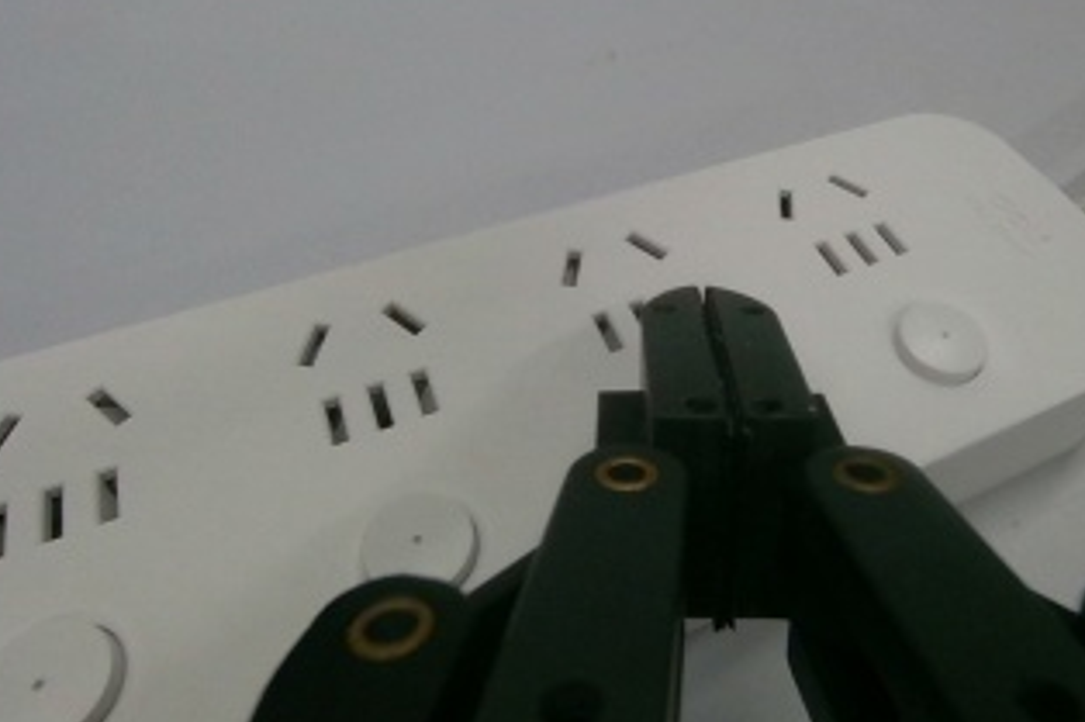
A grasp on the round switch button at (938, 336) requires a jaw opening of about 15 millimeters.
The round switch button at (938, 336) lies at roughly 120 millimeters from the camera.
